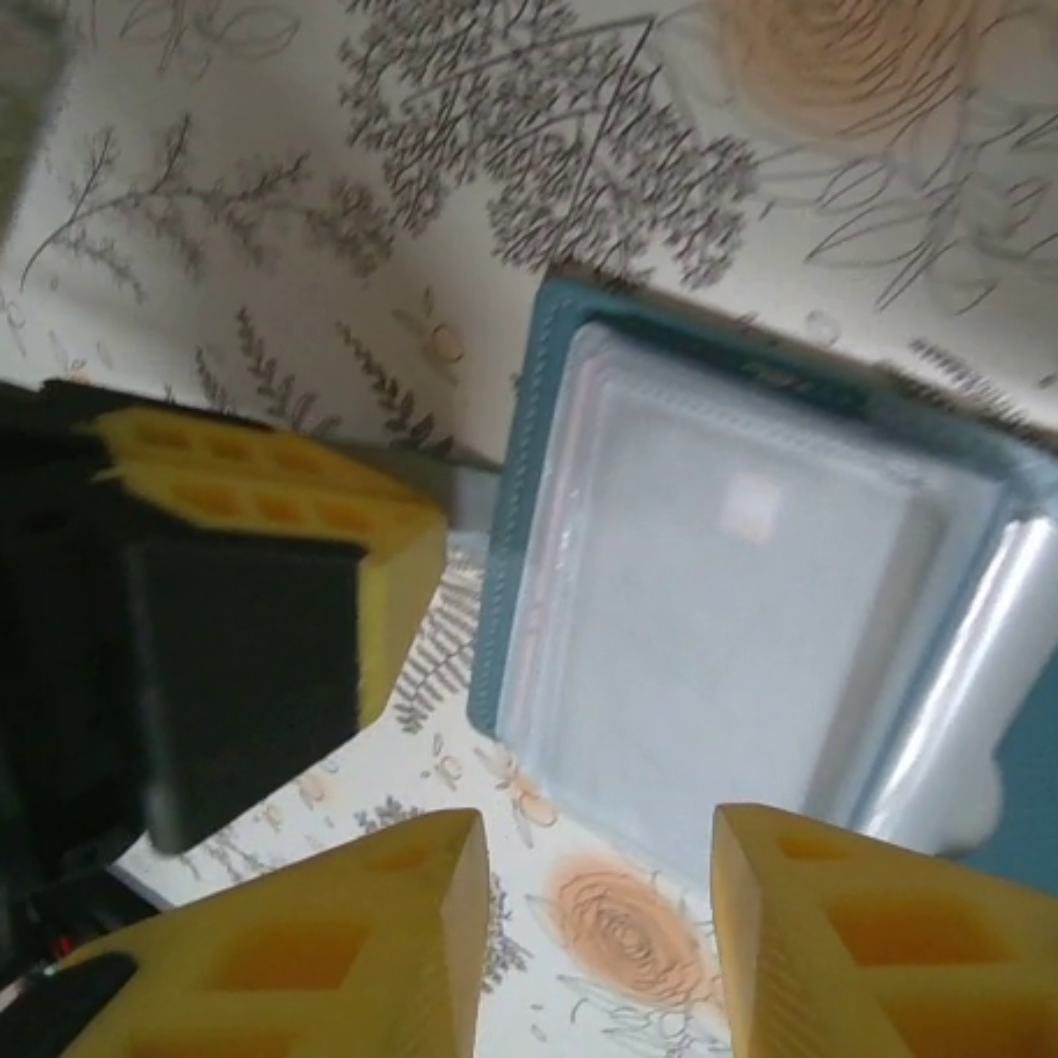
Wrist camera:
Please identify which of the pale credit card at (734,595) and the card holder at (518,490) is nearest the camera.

The pale credit card.

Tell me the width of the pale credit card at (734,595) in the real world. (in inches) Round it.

3 inches.

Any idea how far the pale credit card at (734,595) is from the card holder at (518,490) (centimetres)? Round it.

5 centimetres.

